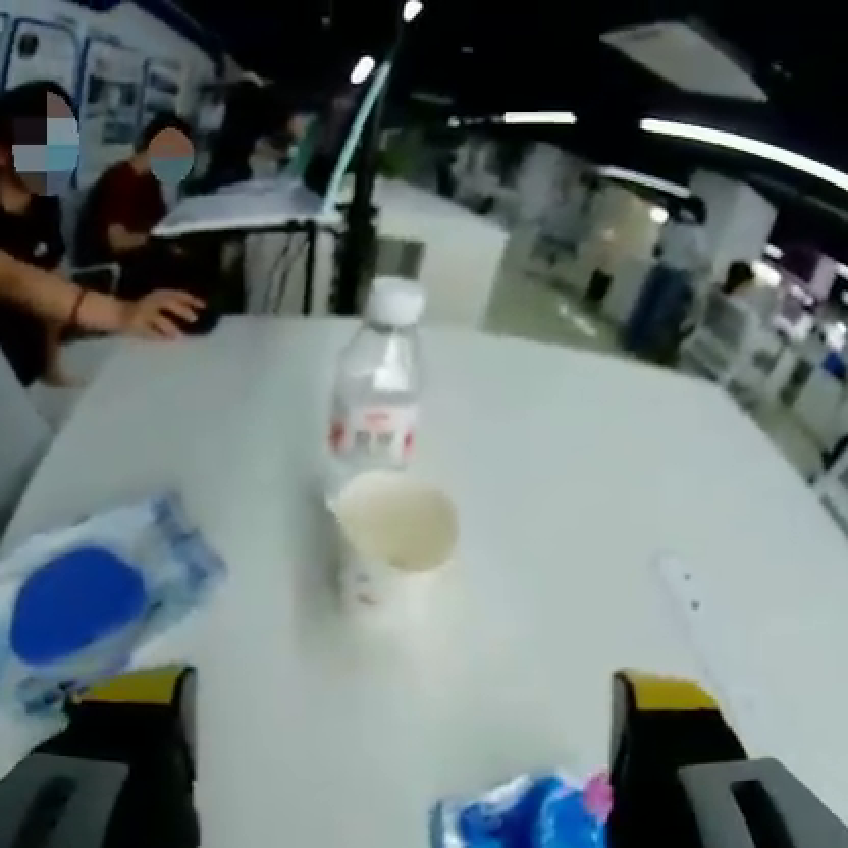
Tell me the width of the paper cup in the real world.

About 6.1 cm across.

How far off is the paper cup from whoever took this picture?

Around 26.5 cm.

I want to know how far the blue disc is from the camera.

21.8 cm from the camera.

